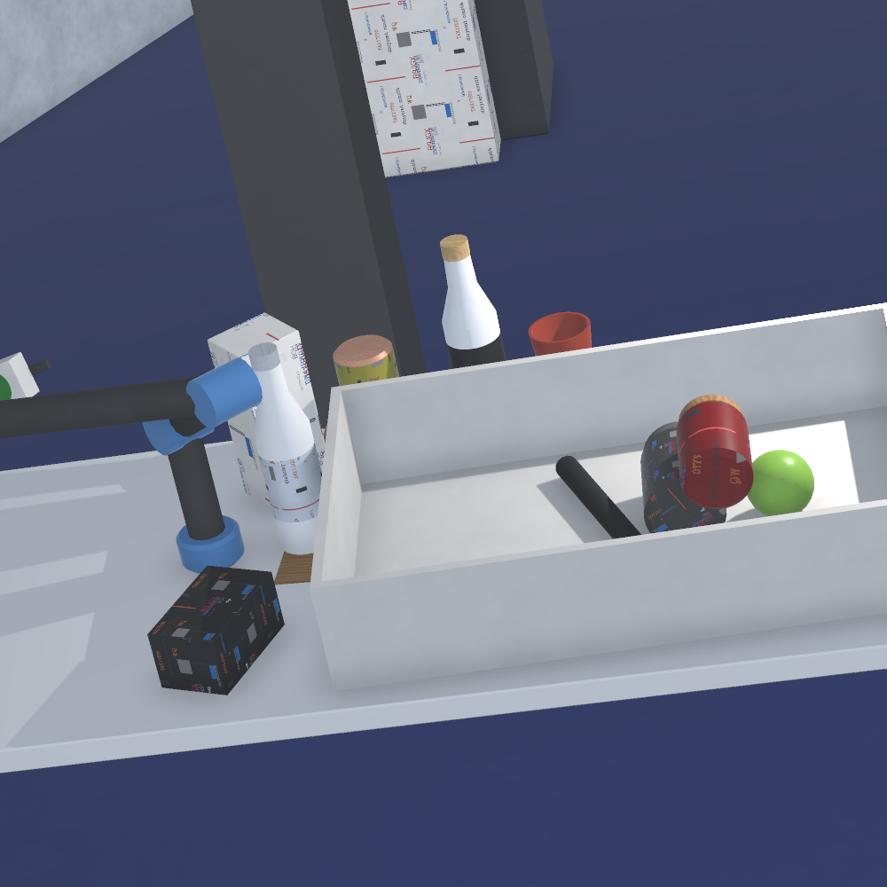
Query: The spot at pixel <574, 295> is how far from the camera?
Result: Around 5.56 m.
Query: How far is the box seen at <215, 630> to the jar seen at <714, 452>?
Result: Around 0.52 m.
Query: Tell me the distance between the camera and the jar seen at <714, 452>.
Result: Around 3.08 m.
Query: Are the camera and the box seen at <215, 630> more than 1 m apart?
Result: Yes.
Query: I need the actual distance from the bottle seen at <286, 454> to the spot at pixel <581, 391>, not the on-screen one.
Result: Around 0.33 m.
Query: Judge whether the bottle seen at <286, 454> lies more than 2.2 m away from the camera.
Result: Yes.
